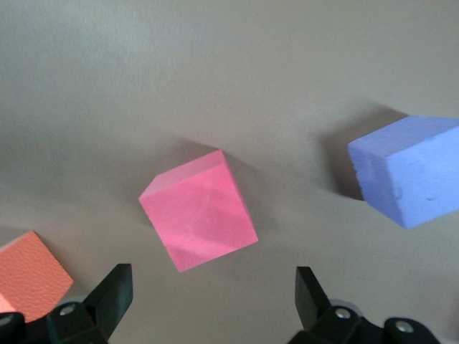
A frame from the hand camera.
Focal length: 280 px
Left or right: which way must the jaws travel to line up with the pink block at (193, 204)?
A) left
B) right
A

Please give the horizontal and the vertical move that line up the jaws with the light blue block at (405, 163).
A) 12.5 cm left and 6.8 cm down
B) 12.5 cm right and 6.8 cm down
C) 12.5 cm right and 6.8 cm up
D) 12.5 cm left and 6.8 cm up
C

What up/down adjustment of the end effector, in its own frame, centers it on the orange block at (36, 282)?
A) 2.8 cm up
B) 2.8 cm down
B

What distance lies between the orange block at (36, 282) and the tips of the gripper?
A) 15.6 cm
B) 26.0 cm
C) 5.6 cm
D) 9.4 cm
A

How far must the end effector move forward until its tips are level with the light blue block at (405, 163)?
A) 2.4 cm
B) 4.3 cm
A

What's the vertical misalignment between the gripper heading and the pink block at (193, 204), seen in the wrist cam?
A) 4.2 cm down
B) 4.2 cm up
B

